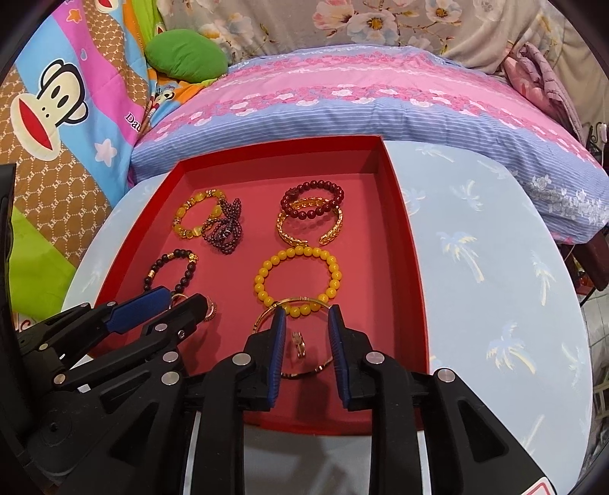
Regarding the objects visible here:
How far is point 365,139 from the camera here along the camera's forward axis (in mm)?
210

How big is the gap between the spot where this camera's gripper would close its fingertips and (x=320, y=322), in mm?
32

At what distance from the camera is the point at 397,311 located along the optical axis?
0.490ft

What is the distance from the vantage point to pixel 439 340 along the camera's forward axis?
0.446 ft

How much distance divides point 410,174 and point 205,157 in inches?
9.30

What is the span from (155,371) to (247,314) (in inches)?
4.14

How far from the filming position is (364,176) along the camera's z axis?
0.242m

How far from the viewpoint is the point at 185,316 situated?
0.119 meters

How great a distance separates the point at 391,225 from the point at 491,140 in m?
0.296

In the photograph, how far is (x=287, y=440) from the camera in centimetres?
11.5

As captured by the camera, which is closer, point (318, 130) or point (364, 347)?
point (364, 347)

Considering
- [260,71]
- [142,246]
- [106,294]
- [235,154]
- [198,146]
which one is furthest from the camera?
[260,71]

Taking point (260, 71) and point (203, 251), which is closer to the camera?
point (203, 251)

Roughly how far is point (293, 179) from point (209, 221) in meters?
0.104

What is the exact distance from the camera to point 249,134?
33.6 centimetres

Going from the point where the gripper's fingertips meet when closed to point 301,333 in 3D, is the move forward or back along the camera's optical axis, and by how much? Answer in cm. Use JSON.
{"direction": "forward", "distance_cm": 2.6}

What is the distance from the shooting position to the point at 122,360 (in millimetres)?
69

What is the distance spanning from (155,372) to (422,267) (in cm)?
18.3

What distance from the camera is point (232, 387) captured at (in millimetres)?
64

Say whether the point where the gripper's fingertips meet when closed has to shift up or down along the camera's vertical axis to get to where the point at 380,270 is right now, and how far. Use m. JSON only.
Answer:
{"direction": "up", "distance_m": 0.025}

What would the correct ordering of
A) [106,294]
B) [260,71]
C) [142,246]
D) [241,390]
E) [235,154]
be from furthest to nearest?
[260,71]
[235,154]
[142,246]
[106,294]
[241,390]

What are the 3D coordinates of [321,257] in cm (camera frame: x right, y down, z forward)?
(1.3, 0.1, 18.6)

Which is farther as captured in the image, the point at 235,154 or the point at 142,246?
the point at 235,154

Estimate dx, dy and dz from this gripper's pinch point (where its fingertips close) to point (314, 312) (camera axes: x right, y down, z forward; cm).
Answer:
(0.5, 0.3, 3.4)

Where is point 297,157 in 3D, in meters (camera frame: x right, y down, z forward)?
(-0.009, -0.106, 0.237)

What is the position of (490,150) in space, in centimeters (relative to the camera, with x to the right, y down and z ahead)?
(30.1, -17.3, 26.6)

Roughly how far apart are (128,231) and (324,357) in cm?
31.2
